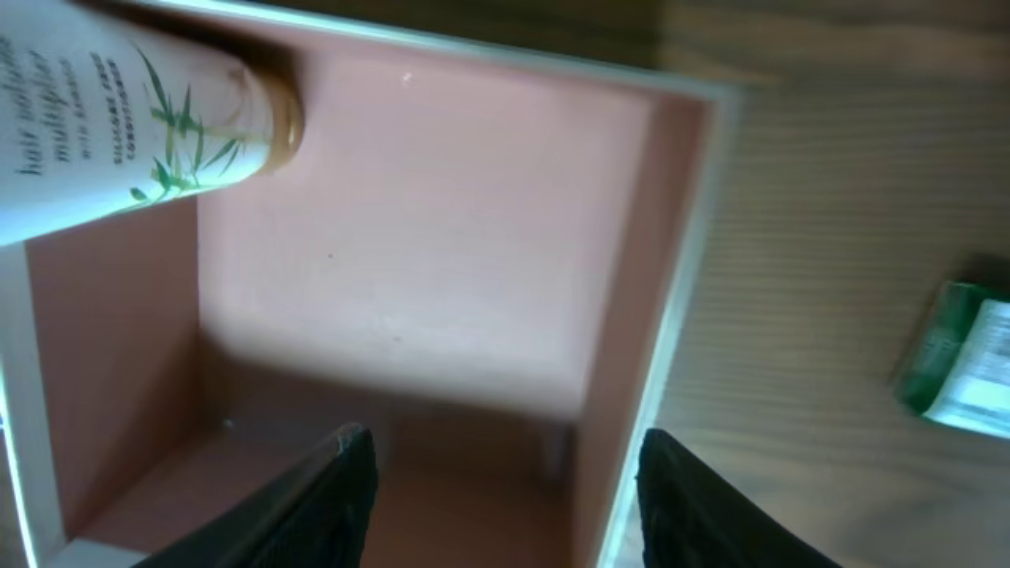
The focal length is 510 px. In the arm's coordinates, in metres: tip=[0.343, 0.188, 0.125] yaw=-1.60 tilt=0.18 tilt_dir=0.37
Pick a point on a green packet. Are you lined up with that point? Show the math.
Green packet: at (955, 365)
Spot straight below the gripper: (523, 282)
Error right in the picture: about 0.167 m
Error up in the picture: about -0.023 m
Picture right, in the arm's axes = (cos(yaw), sin(yaw)) = (cos(-1.60), sin(-1.60)) = (-0.029, -1.000)
Picture up, in the arm's axes = (-sin(yaw), cos(yaw)) = (1.000, -0.029)
Move = error right * picture right + error up * picture up = 0.167 * (-0.029, -1.000) + (-0.023) * (1.000, -0.029) = (-0.028, -0.166) m
Target = tip + move = (0.343, 0.188) + (-0.028, -0.166) = (0.315, 0.022) m
Distance to move = sqrt((-0.028)^2 + (-0.166)^2) = 0.168 m
Lined up (within 0.02 m)? 0.168 >= 0.02, so no
